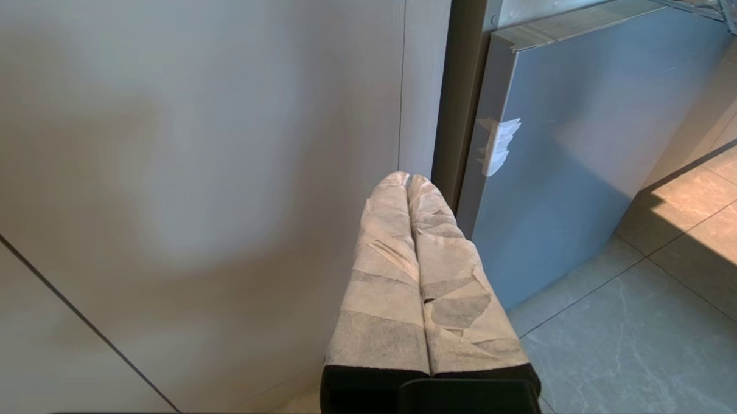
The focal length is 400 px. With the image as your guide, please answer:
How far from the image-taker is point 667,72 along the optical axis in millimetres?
673

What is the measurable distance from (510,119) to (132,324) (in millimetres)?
545

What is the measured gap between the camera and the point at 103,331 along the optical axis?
46.1cm

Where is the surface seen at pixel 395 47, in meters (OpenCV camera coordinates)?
(0.031, -0.184, 0.456)

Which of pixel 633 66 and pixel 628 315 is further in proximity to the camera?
pixel 628 315

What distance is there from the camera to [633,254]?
1198 millimetres

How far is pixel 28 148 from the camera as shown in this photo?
318 mm

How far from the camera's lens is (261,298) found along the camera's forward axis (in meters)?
0.59

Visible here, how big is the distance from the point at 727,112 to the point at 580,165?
0.93 meters

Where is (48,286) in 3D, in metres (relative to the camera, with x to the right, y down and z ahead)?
(-0.324, 0.081, 0.396)

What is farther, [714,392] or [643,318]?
[643,318]

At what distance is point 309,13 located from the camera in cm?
37.8

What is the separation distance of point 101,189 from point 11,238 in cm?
8.2

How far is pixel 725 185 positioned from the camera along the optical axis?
141.8 centimetres

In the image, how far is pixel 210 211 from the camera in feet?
1.48

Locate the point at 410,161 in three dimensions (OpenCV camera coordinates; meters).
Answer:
(0.063, -0.068, 0.592)

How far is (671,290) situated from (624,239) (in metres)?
0.20

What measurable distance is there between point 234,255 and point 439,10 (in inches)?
15.40

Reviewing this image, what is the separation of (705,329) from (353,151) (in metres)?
1.11

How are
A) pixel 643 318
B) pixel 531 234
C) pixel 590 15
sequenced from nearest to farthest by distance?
pixel 590 15, pixel 531 234, pixel 643 318

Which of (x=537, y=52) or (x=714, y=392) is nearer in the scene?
(x=537, y=52)

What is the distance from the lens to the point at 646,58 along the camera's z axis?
60.4 cm

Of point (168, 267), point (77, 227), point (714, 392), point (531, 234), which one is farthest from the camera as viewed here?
point (714, 392)
